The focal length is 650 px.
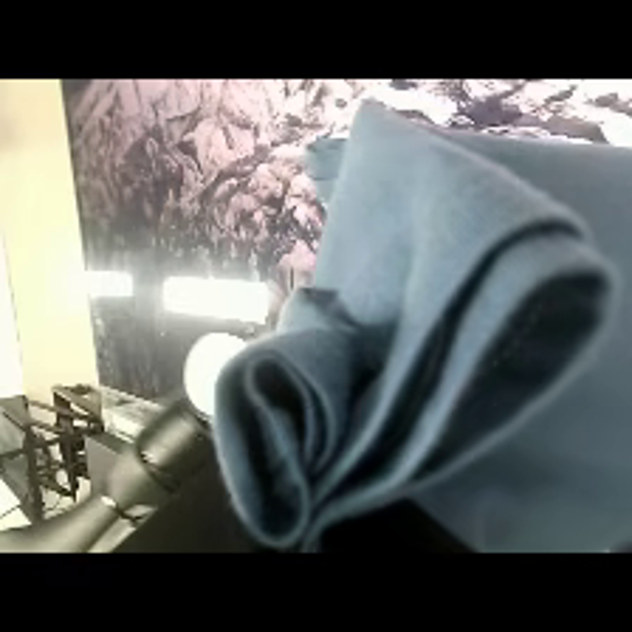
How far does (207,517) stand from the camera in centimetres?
13.7

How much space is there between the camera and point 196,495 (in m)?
0.148

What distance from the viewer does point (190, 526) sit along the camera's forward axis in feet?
0.442
